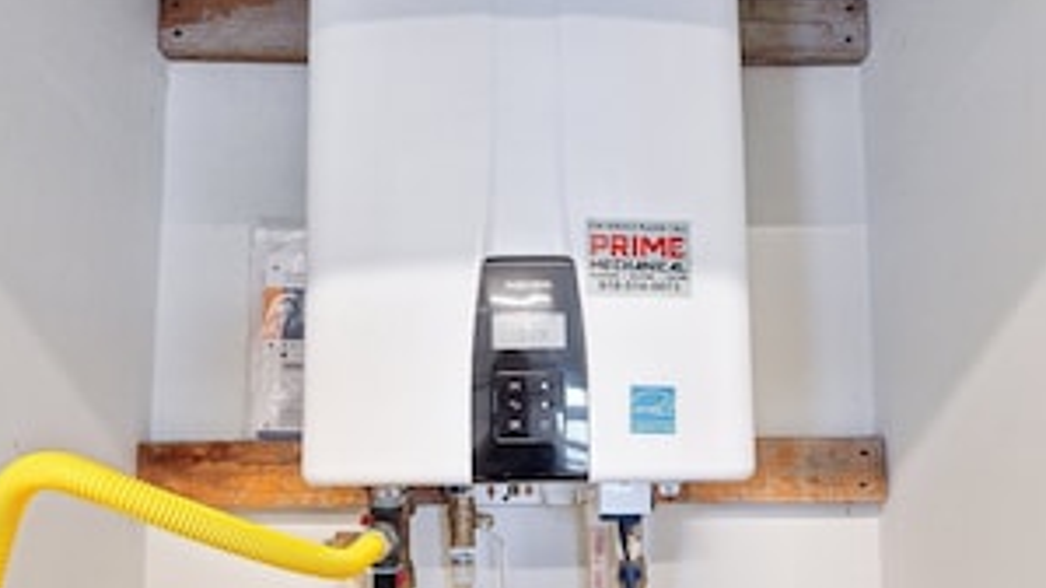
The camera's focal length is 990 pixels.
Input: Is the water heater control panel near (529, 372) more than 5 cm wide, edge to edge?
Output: Yes
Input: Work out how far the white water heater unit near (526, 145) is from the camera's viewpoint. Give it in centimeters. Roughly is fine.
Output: The camera is 99 cm from the white water heater unit near (526, 145).
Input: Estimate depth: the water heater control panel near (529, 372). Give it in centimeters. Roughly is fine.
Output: About 95 cm.
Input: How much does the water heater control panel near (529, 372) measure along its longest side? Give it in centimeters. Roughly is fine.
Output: 21 cm, roughly.
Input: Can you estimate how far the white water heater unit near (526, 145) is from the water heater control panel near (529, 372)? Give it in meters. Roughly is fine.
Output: Approximately 0.23 m.
